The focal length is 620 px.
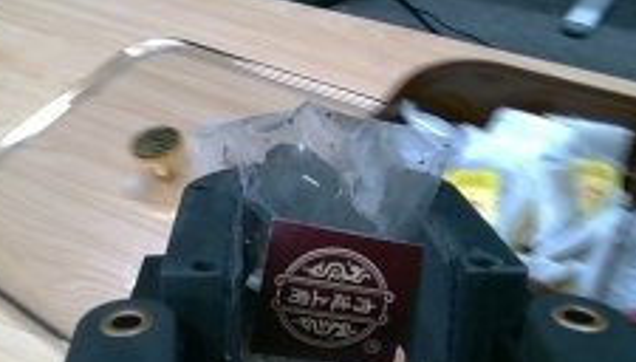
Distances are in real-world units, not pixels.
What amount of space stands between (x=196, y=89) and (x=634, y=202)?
0.972 feet

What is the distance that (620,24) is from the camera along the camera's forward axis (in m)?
1.599

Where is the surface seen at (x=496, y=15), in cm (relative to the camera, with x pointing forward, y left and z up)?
(167.0, -46.6, 43.8)

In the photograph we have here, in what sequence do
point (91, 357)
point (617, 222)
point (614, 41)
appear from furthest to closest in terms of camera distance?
point (614, 41) > point (617, 222) > point (91, 357)

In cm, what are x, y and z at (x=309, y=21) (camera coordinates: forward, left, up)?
(52.0, 0.8, 13.5)

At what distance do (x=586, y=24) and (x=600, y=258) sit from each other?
145.4cm

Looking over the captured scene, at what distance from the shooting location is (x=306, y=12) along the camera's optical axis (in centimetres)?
53.0

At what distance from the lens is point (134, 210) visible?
37.2cm

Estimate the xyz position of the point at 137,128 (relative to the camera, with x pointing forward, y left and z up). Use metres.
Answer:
(0.429, 0.130, 0.037)

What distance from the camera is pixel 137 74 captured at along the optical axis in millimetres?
478

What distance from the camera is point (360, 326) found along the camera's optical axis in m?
0.090

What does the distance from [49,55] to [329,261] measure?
0.496 meters

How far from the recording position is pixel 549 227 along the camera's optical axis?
287 mm

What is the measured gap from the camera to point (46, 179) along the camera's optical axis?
396 millimetres

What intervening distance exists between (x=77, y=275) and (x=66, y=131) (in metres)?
0.138

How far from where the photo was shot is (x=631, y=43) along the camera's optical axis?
5.038 feet

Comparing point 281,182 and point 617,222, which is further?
point 617,222

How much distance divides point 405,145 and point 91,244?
0.987ft

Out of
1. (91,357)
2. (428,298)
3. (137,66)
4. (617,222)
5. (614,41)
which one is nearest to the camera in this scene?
(91,357)

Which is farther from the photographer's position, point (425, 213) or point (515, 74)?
point (515, 74)

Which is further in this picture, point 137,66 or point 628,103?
point 137,66

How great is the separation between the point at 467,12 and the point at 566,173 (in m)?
1.482

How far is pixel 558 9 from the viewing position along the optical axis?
5.479 feet
